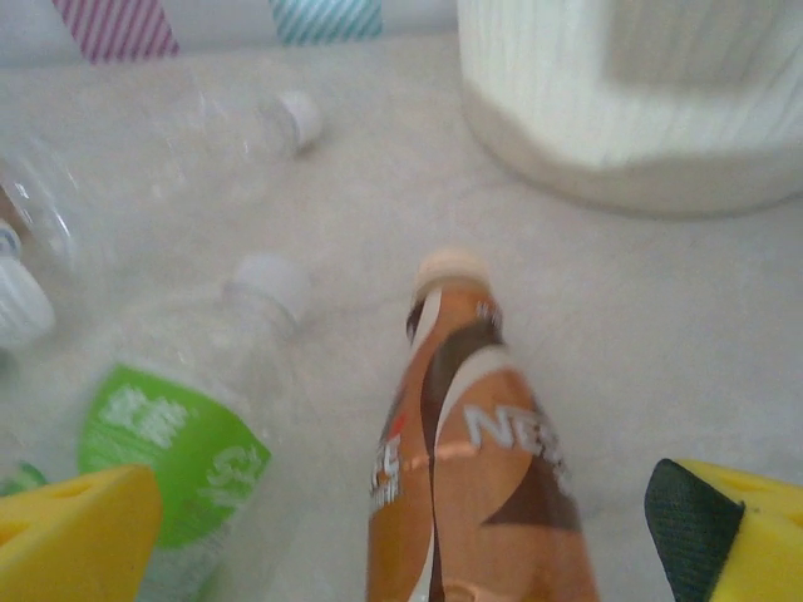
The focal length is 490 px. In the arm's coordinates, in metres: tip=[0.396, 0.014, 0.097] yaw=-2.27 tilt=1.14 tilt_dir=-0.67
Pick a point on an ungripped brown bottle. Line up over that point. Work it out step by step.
Ungripped brown bottle: at (471, 478)
Spot straight below the gripper: (413, 530)
Offset right in the image ~ 0.014 m
Offset up in the image ~ 0.011 m
Image right, in the arm's axes = (cos(yaw), sin(yaw)) = (cos(-2.27), sin(-2.27)) = (-0.644, -0.765)
Image up, in the arm's axes = (-sin(yaw), cos(yaw)) = (0.765, -0.644)
Move = offset right * image right + offset up * image up = 0.014 * (-0.644, -0.765) + 0.011 * (0.765, -0.644) = (-0.001, -0.018) m
New position = tip + move = (0.396, 0.014) + (-0.001, -0.018) = (0.395, -0.004) m
Distance to move = sqrt((-0.001)**2 + (-0.018)**2) = 0.018 m
Lined up before the move (within 0.02 m)? 0.018 < 0.02, so yes
